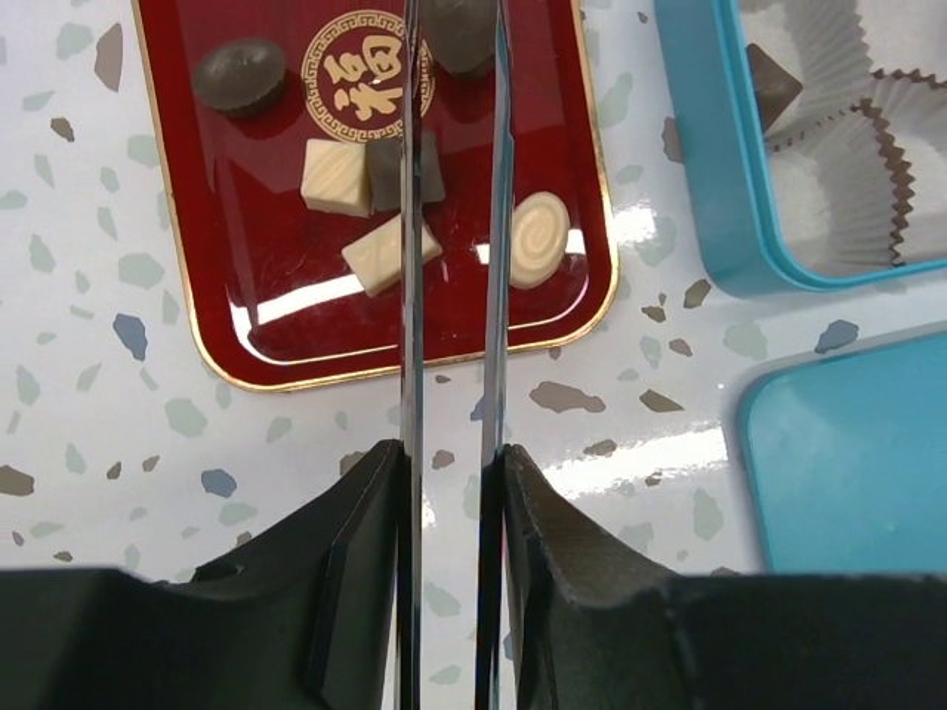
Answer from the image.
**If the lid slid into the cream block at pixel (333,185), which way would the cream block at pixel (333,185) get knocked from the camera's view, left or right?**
Left

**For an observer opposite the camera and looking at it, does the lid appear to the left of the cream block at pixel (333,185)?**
Yes

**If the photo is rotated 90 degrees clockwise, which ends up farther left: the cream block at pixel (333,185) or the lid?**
The lid

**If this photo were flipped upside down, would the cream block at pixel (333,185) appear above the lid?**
No

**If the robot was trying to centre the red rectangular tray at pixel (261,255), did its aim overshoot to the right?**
Yes

